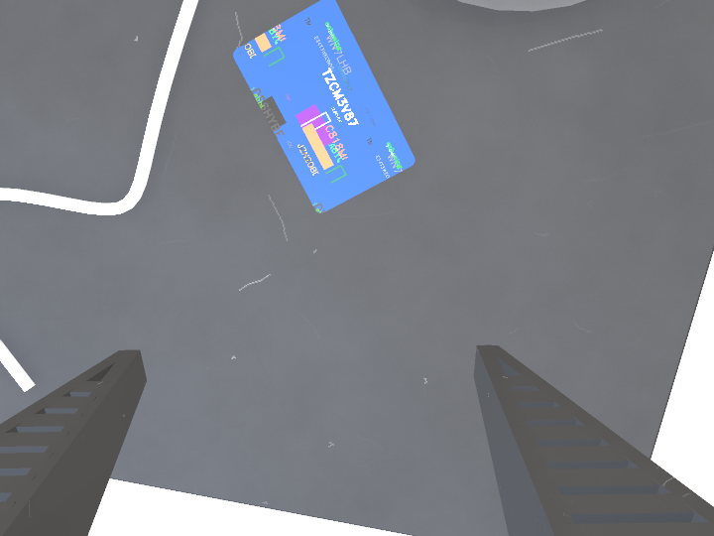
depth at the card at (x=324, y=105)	281 millimeters
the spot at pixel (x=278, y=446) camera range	315 millimeters
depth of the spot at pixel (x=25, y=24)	280 millimeters
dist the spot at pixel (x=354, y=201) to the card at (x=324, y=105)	47 millimeters
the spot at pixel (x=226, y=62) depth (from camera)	280 millimeters
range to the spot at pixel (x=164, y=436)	317 millimeters
